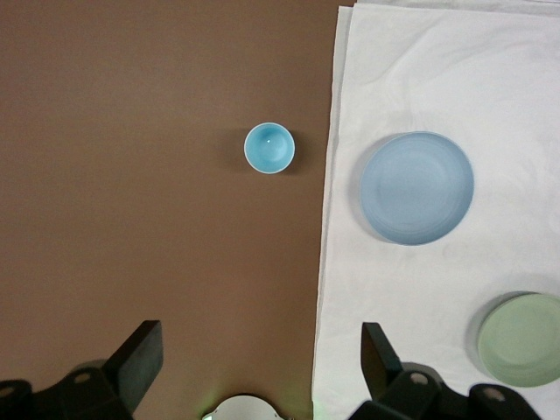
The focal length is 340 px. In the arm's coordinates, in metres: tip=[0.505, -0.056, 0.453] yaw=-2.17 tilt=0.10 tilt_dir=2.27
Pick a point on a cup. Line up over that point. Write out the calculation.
Cup: pixel (269, 147)
Where the gripper would land: (283, 201)
Error right in the picture ≈ -0.022 m
Error up in the picture ≈ 0.095 m
Picture right, in the arm's axes = (cos(yaw), sin(yaw)) = (cos(-2.17), sin(-2.17)) = (-0.564, -0.826)
Picture up, in the arm's axes = (-sin(yaw), cos(yaw)) = (0.826, -0.564)
Move = error right * picture right + error up * picture up = -0.022 * (-0.564, -0.826) + 0.095 * (0.826, -0.564) = (0.091, -0.035) m
New position = tip + move = (0.505, -0.056) + (0.091, -0.035) = (0.596, -0.091) m
Distance to move = sqrt(0.091^2 + (-0.035)^2) = 0.097 m
Lined up already (within 0.02 m)? 0.097 >= 0.02, so no
